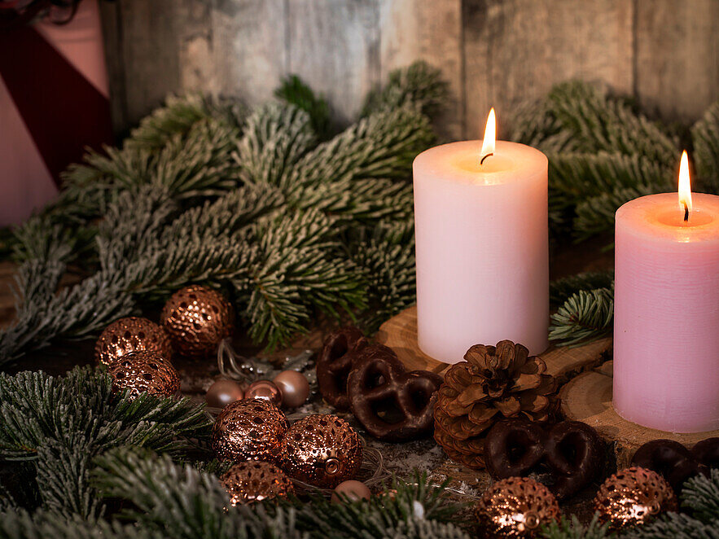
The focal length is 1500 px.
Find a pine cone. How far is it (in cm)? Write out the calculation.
Location: (490, 397)
Opposite edges: (436, 441), (538, 357)
Apparent span = √((538 − 436)² + (441 − 357)²) = 132 px
True span ≈ 6.4 cm
Depth = focal length × true span / apparent span = 1500 × 6.4 / 132 = 72.7 cm
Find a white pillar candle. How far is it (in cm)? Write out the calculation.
Location: (480, 248)
Opposite edges: (478, 343), (482, 144)
Apparent span = √((482 − 478)² + (343 − 144)²) = 199 px
True span ≈ 10.4 cm
Depth = focal length × true span / apparent span = 1500 × 10.4 / 199 = 78.4 cm
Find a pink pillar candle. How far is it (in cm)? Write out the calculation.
Location: (684, 313)
Opposite edges: (681, 431), (693, 195)
Apparent span = √((693 − 681)² + (431 − 195)²) = 236 px
True span ≈ 11.3 cm
Depth = focal length × true span / apparent span = 1500 × 11.3 / 236 = 71.8 cm
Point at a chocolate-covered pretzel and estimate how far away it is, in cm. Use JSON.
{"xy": [692, 459], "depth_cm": 69.6}
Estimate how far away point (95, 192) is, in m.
1.00
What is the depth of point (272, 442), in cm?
73.8
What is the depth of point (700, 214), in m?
0.73
